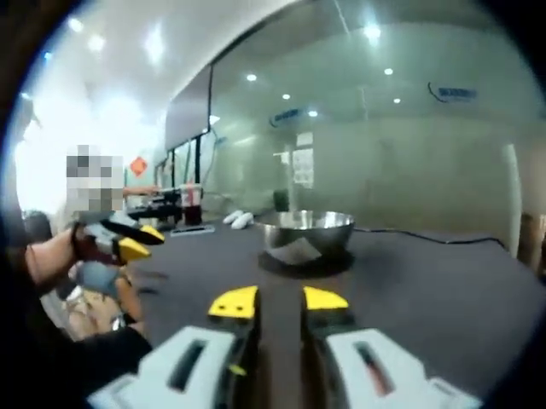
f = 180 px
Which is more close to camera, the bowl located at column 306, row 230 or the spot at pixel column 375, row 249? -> The bowl located at column 306, row 230
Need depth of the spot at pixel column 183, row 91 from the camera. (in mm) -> 824 millimeters
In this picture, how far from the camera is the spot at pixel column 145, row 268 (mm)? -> 276 millimeters
